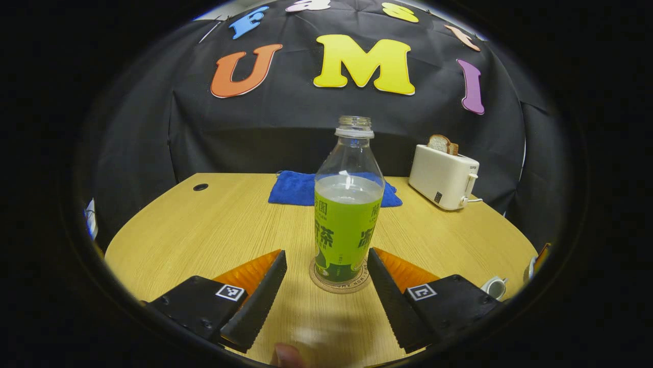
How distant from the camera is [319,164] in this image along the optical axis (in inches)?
20.58

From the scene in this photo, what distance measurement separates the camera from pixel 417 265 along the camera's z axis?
189 millimetres

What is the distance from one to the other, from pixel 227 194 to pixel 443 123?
0.72m

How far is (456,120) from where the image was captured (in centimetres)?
40.1

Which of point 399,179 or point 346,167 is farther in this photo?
point 399,179

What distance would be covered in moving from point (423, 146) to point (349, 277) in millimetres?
437

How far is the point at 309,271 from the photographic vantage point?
183mm

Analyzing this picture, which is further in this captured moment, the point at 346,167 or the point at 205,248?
the point at 205,248

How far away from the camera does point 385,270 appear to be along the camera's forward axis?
4.03 inches

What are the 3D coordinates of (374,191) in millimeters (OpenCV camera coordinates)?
(35, 3, 114)

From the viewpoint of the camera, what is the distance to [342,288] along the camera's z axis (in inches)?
6.23

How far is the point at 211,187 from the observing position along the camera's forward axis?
395 millimetres

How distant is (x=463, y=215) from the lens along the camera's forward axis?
12.02 inches

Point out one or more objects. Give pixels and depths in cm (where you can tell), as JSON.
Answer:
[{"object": "small white teapot", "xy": [494, 286]}, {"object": "wooden table", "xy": [204, 229], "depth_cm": 23.1}, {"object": "white toaster", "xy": [442, 176], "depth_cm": 32.4}, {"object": "round coaster", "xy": [341, 288], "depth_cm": 15.8}, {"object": "blue cloth", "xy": [302, 188], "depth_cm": 41.4}]

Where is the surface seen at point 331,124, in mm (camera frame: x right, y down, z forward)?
(19, -216, 462)

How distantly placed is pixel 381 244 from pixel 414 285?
0.551 feet

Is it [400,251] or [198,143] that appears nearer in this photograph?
[400,251]

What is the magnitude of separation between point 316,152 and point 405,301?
0.49 metres
